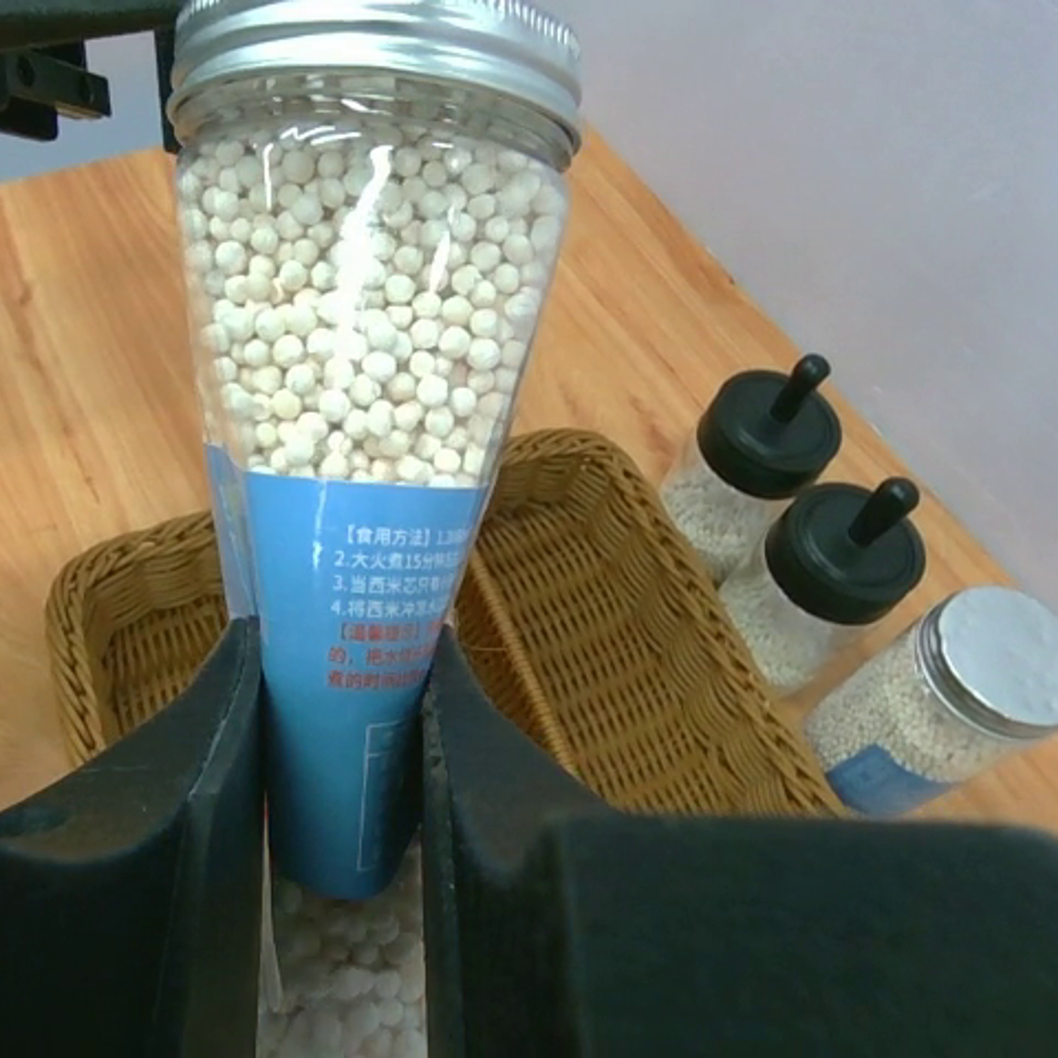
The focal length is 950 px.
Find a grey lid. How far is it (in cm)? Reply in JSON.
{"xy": [490, 45], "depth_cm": 10.8}
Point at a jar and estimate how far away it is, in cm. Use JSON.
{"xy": [970, 688], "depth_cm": 33.3}
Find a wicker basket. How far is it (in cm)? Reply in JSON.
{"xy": [607, 655], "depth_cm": 48.5}
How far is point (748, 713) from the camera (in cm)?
42.2
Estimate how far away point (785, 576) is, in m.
0.420
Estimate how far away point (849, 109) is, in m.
0.532
